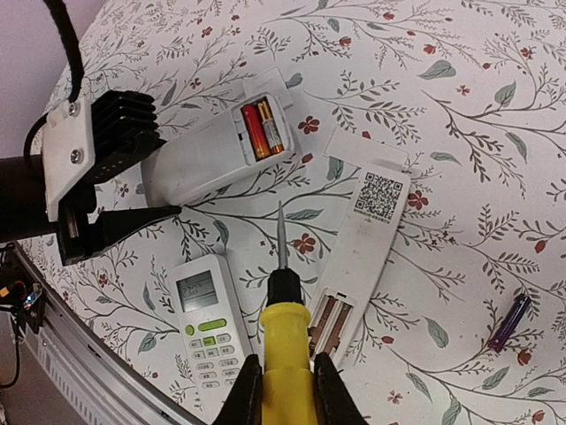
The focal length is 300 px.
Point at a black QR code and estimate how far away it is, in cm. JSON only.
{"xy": [376, 203], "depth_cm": 18.9}
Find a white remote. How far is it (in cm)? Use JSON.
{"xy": [205, 301], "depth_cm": 22.4}
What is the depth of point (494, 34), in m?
0.20
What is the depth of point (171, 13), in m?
0.35
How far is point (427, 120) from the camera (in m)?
0.21
